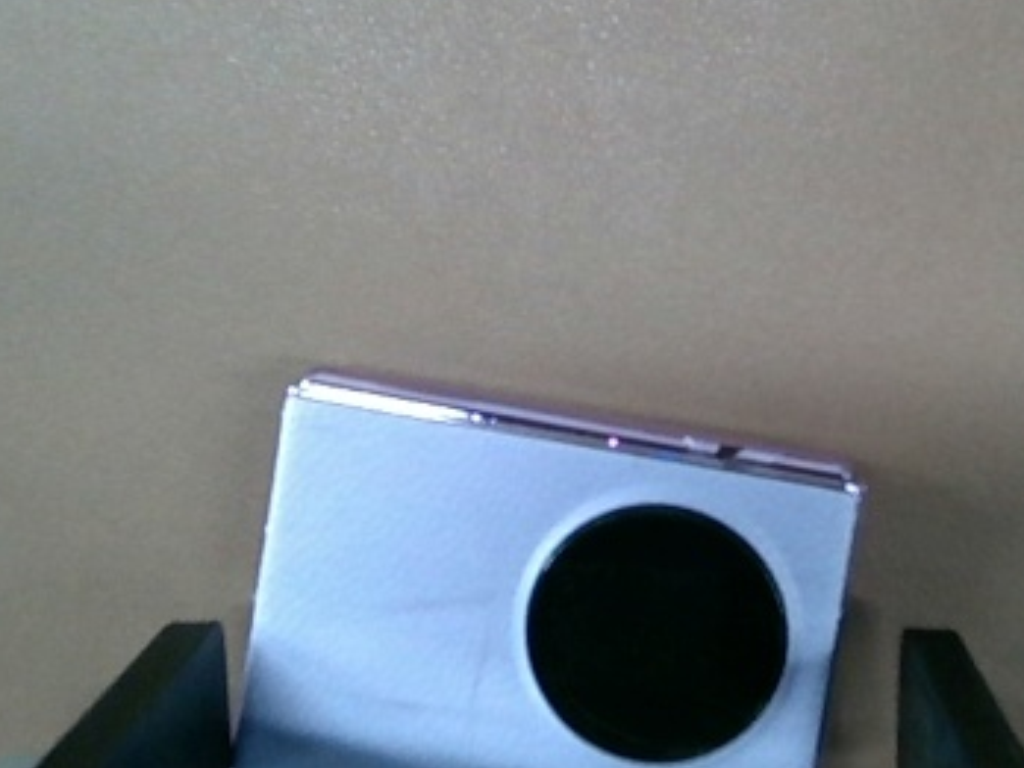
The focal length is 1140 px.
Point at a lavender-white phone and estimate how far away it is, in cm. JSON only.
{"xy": [545, 663], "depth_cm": 14.2}
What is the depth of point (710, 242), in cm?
15.9
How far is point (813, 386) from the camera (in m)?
0.157
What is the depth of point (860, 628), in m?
0.157
